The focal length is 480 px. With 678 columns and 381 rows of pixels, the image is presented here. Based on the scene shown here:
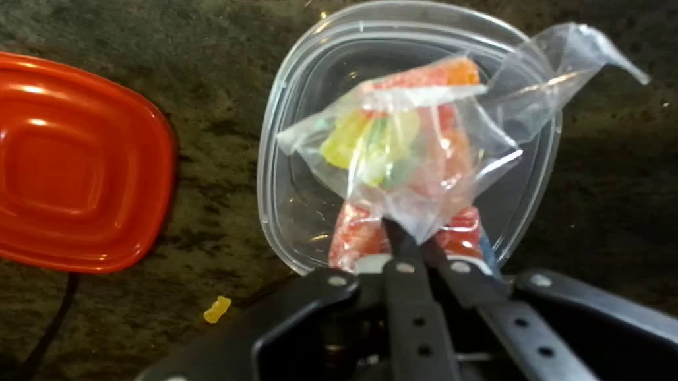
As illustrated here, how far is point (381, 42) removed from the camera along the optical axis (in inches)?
9.09

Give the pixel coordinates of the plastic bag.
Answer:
[425, 163]

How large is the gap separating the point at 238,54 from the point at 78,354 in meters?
0.312

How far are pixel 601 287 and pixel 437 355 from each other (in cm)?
38.7

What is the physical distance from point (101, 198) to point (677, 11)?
406mm

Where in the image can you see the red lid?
(52, 163)

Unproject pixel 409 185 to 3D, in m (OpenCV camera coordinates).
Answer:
(0.024, -0.002, 0.165)

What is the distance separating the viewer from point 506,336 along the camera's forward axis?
9.5 cm

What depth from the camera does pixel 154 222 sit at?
13.96 inches

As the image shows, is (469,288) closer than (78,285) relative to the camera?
Yes

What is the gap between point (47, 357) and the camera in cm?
42.4

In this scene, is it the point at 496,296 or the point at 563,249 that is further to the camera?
the point at 563,249

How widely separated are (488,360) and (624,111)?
31.5 cm

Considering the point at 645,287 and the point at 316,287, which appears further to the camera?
the point at 645,287

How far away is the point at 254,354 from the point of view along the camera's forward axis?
93 mm

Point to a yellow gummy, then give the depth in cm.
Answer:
(217, 310), 40.5 cm

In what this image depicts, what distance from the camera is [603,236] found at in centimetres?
39.4

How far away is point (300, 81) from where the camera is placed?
0.765 ft

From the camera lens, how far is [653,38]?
0.328m

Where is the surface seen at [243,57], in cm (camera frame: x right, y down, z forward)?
(-6.4, -8.8, 31.8)
